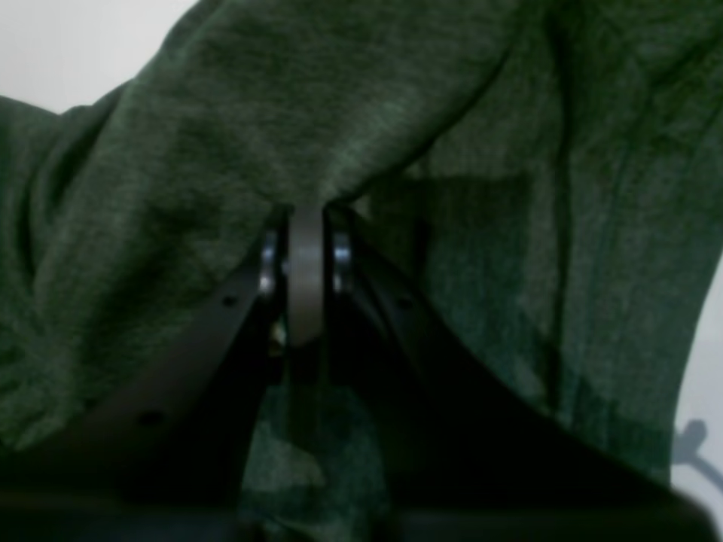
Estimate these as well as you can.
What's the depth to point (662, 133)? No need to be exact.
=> About 107mm
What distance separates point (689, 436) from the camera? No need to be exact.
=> About 132mm
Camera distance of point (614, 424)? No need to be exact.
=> About 132mm
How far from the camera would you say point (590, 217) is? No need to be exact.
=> About 116mm
